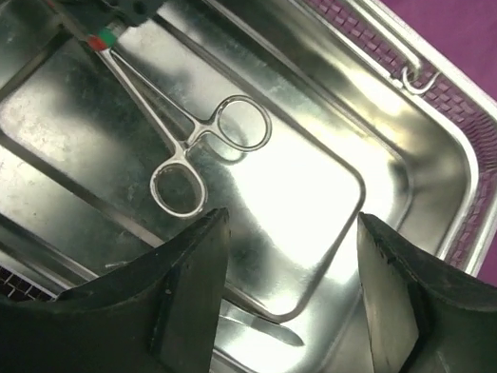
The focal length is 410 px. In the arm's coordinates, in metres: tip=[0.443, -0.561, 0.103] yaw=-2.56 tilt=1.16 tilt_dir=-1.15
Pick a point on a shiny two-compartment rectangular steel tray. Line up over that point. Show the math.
Shiny two-compartment rectangular steel tray: pixel (30, 151)
Spot straight below the gripper: (250, 236)
Error right in the picture ≈ -0.102 m
Error up in the picture ≈ 0.035 m
Picture right, in the arm's axes = (cos(yaw), sin(yaw)) = (cos(-2.56), sin(-2.56)) = (-0.836, -0.549)
Picture up, in the arm's axes = (-sin(yaw), cos(yaw)) = (0.549, -0.836)
Move = error right × picture right + error up × picture up = -0.102 × (-0.836, -0.549) + 0.035 × (0.549, -0.836) = (0.104, 0.027) m
New position = tip + move = (0.443, -0.561) + (0.104, 0.027) = (0.547, -0.534) m
Length of the move = √(0.104² + 0.027²) = 0.107 m
Lined up before moving (within 0.02 m)? 0.107 ≥ 0.02, so no
